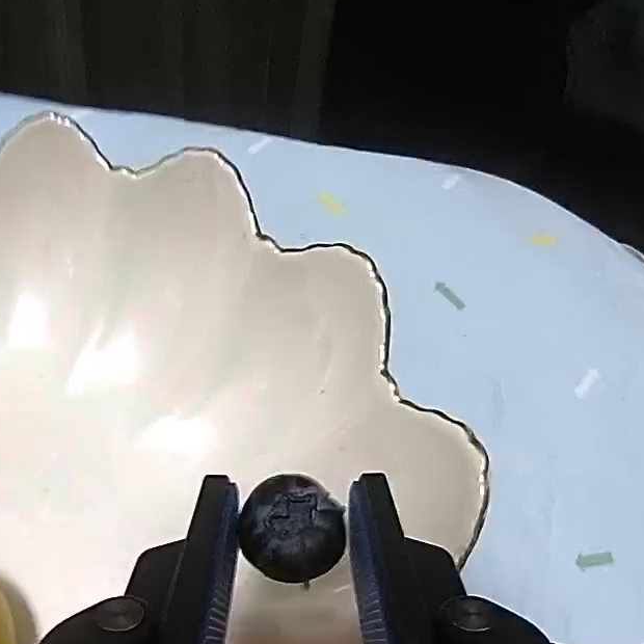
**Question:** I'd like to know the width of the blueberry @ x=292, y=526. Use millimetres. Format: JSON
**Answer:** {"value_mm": 20}

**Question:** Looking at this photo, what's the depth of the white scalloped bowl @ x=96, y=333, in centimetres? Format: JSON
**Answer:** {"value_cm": 21.5}

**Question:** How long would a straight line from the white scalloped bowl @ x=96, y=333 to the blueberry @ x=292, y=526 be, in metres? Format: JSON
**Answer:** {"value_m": 0.126}

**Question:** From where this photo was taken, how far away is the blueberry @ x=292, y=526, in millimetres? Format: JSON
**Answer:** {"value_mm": 114}

